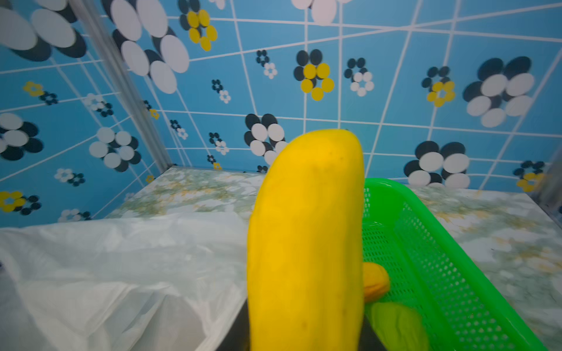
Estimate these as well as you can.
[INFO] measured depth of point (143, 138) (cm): 73.2
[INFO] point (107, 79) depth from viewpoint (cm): 61.8
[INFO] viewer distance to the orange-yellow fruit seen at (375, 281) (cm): 29.9
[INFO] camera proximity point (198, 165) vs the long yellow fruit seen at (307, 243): long yellow fruit seen at (307, 243)
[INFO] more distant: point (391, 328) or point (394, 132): point (394, 132)
